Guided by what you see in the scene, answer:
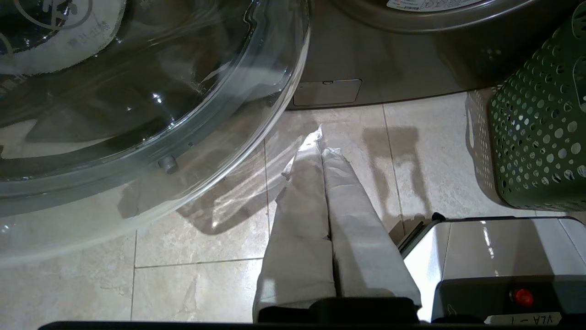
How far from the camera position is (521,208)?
72.2cm

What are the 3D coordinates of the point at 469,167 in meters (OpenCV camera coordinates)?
(0.453, -0.003, 0.761)

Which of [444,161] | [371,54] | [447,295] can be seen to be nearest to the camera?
[447,295]

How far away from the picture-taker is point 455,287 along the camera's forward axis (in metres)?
0.454

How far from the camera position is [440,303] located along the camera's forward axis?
0.449m

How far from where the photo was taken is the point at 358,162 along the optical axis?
769 mm

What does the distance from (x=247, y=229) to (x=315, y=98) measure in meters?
0.366

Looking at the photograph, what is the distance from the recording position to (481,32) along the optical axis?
0.578 metres

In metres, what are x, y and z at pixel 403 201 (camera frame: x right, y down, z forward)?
(0.275, 0.082, 0.740)

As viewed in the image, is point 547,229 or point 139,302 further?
point 139,302

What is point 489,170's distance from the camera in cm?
75.8

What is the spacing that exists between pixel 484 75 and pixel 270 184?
603 mm

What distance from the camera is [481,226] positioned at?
0.477m

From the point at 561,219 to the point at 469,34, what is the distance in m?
0.371

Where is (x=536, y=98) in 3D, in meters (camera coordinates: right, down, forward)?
(0.499, -0.144, 0.602)

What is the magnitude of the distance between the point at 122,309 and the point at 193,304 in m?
0.167

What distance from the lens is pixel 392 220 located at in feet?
2.386

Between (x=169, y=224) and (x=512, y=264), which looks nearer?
(x=512, y=264)

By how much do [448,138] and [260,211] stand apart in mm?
531

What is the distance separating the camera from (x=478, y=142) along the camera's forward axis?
0.779 meters

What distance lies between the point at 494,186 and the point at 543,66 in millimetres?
295

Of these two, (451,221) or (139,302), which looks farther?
(139,302)

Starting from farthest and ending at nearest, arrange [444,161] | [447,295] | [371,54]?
[444,161] > [371,54] > [447,295]
